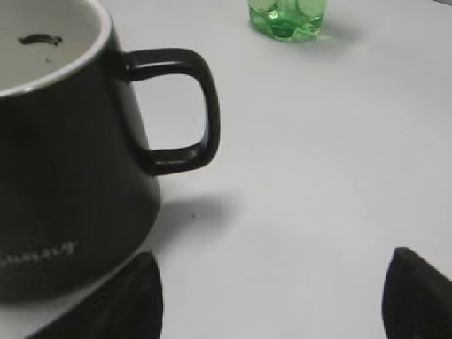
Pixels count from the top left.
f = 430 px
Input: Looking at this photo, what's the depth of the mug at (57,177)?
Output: 13.3 cm
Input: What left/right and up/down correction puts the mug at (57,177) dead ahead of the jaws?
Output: 6.6 cm to the left, 2.3 cm up
